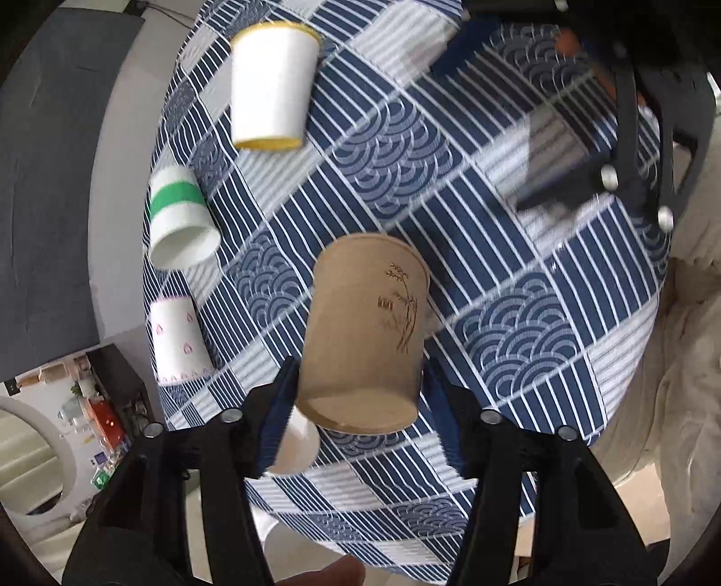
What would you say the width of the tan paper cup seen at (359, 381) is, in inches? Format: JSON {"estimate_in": 2.0}
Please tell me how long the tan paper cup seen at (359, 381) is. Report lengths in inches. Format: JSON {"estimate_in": 3.7}
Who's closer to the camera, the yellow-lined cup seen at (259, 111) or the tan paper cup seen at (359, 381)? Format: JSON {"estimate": "tan paper cup"}
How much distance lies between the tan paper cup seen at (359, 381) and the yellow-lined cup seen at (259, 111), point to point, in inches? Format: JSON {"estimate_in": 6.8}
